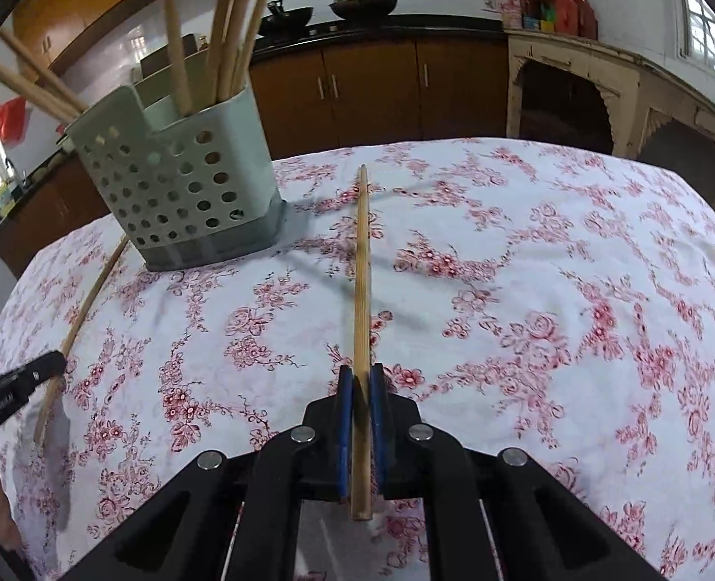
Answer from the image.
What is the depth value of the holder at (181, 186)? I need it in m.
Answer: 0.156 metres.
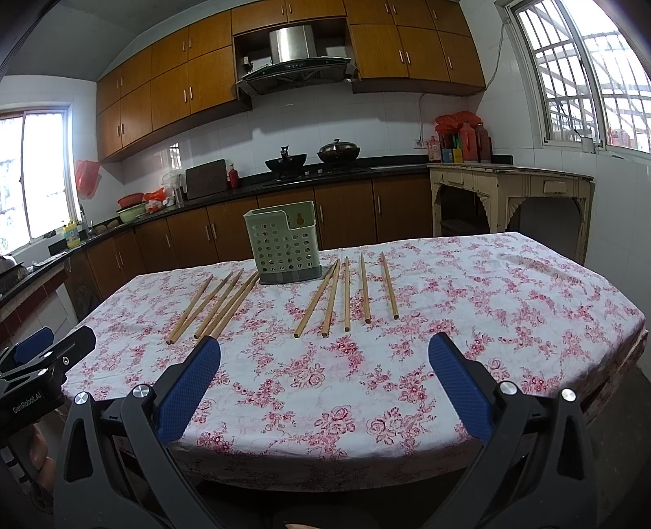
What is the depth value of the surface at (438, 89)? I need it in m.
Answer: 1.592 metres.
